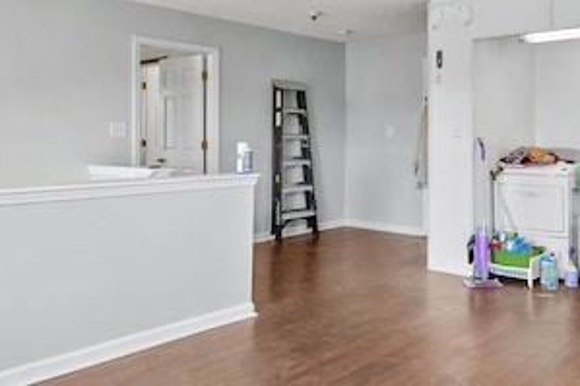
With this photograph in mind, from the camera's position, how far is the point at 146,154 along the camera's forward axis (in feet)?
22.6

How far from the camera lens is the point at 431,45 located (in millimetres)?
4924

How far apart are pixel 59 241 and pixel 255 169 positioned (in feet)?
11.8

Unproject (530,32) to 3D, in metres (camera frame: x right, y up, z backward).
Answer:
(1.91, 1.28, -4.24)

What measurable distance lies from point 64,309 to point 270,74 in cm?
408

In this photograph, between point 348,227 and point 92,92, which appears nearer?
point 92,92

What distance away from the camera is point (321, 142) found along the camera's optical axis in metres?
7.39

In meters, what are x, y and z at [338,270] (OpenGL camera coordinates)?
(0.47, -0.69, -5.28)

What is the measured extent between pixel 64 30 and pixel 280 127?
248 cm

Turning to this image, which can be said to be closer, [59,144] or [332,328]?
[332,328]

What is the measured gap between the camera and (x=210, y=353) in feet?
11.2

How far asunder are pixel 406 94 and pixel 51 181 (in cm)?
387

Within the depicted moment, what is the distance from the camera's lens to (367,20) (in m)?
6.00

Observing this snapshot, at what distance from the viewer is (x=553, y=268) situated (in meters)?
4.39

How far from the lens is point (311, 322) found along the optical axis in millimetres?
3859

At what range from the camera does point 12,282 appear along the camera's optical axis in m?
3.14

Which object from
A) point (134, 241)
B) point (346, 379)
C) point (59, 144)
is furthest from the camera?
point (59, 144)

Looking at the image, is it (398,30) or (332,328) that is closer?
(332,328)

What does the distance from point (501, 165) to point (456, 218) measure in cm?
61

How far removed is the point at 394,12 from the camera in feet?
18.2

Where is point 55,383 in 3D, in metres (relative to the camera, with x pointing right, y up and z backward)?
(-1.10, -0.92, -3.19)

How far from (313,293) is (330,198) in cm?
310

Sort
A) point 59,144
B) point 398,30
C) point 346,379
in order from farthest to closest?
point 398,30 → point 59,144 → point 346,379
